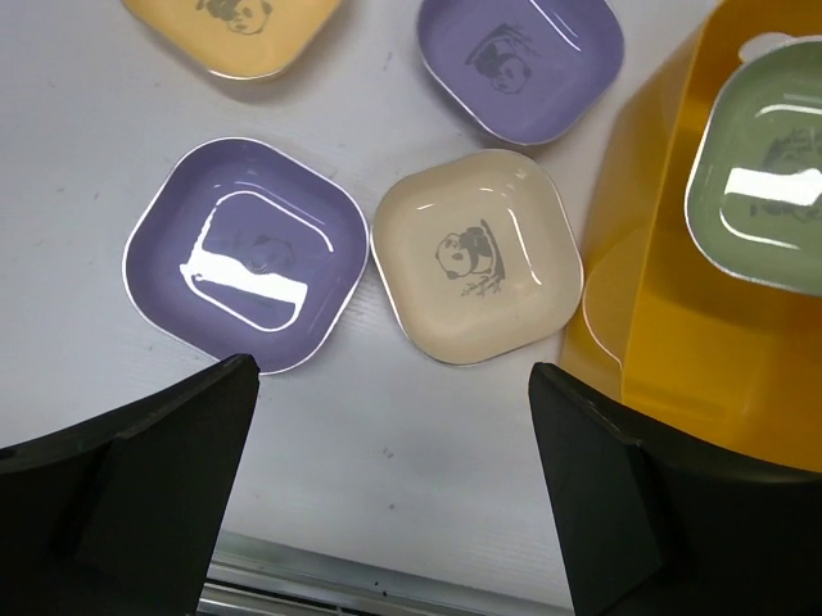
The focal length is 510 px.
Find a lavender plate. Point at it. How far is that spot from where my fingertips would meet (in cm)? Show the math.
Where the fingertips would meet: at (390, 369), depth ≈ 14.9 cm
Lavender plate: at (244, 262), depth ≈ 36.5 cm
Ahead = object depth - fingertip depth = 36.5 - 14.9 = 21.6 cm
Right of the fingertips ≈ -11.4 cm
Down from the fingertips ≈ -5.3 cm
Distance = sqrt(ahead^2 + right^2 + down^2) = sqrt(21.6^2 + (-11.4)^2 + (-5.3)^2) = 25.0 cm
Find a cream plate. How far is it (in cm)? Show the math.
Location: (475, 249)
Edges: (444, 165), (510, 350)
Span in the image = sqrt((510 - 444)^2 + (350 - 165)^2) = 196 px
Actual span ≈ 14.8 cm
Distance = focal length * actual span / span in the image = 510 * 14.8 / 196 = 38.5 cm
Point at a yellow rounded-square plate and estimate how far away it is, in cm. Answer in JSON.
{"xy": [244, 39], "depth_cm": 37.0}
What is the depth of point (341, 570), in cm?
37.0
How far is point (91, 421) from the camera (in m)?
0.094
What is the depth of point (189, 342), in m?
0.342
